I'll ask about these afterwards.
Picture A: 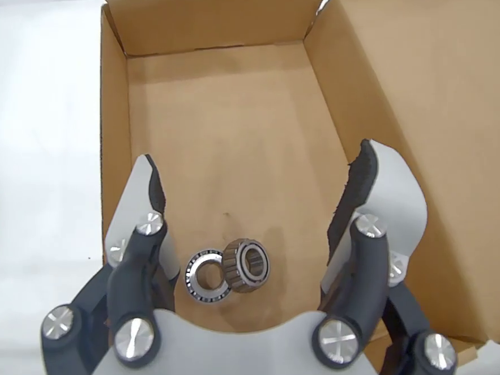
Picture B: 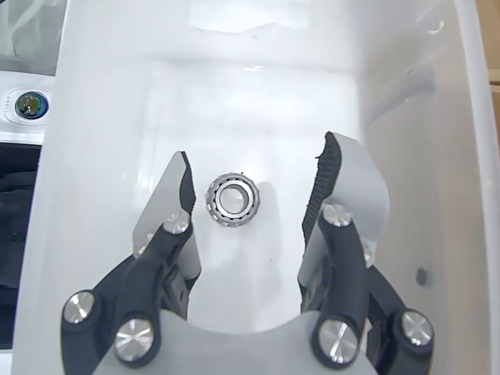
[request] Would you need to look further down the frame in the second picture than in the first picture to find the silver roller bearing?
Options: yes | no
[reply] no
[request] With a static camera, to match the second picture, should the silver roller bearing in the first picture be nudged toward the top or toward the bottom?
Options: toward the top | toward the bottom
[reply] toward the top
